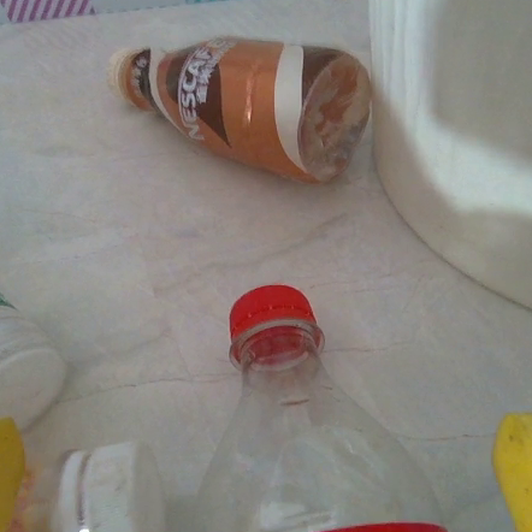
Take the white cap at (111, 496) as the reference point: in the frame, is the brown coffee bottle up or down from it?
Up
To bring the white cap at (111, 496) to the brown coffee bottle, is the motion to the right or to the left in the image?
Right
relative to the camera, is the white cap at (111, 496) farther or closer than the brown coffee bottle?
Closer
